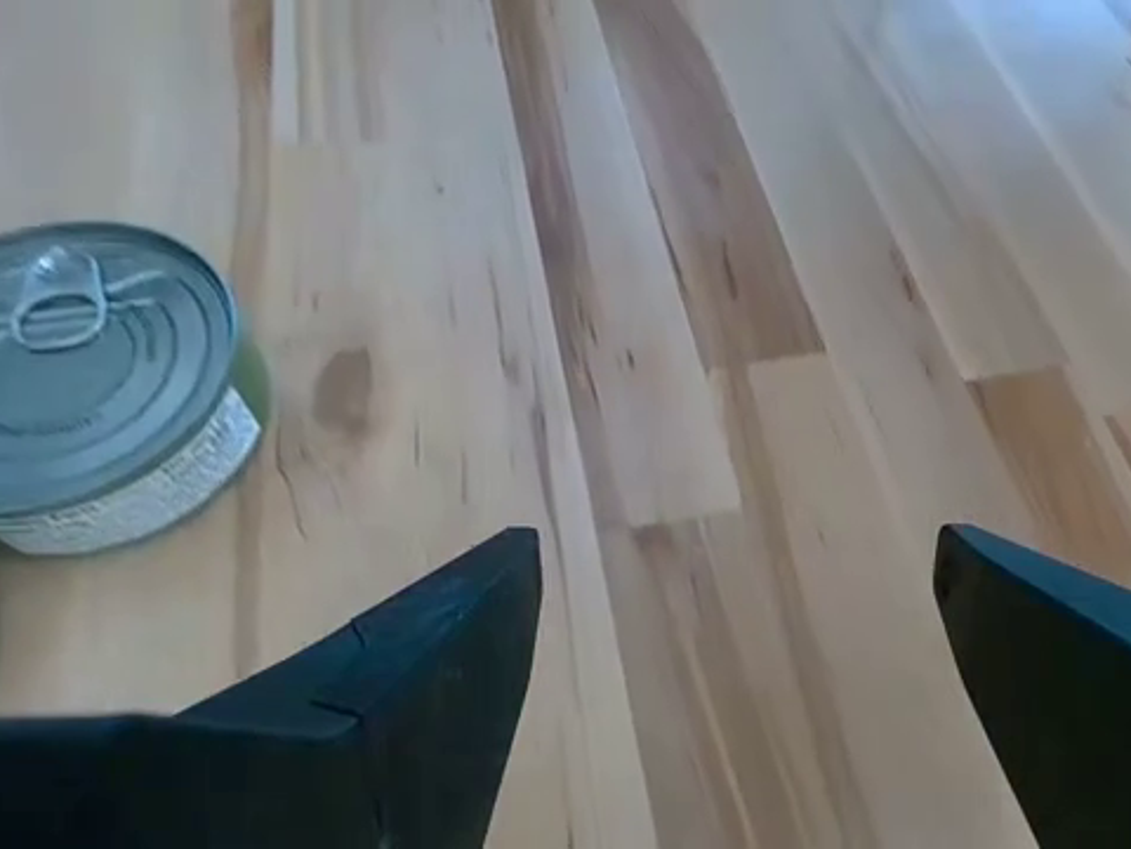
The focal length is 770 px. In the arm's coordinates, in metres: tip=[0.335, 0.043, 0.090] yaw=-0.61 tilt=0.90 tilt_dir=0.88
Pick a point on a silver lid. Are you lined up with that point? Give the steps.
Silver lid: at (74, 319)
Where the gripper would land if lowered straight down: (680, 700)
Offset right in the image ≈ -0.161 m
Offset up in the image ≈ 0.084 m
Image right, in the arm's axes = (cos(yaw), sin(yaw)) = (cos(-0.61), sin(-0.61)) = (0.820, -0.573)
Image up, in the arm's axes = (-sin(yaw), cos(yaw)) = (0.573, 0.820)
Move = offset right · image right + offset up · image up = -0.161 · (0.820, -0.573) + 0.084 · (0.573, 0.820) = (-0.084, 0.161) m
Target = tip + move = (0.335, 0.043) + (-0.084, 0.161) = (0.251, 0.204) m
Length of the move = √((-0.084)² + 0.161²) = 0.182 m
Lined up (within 0.02 m)? 0.182 ≥ 0.02, so no
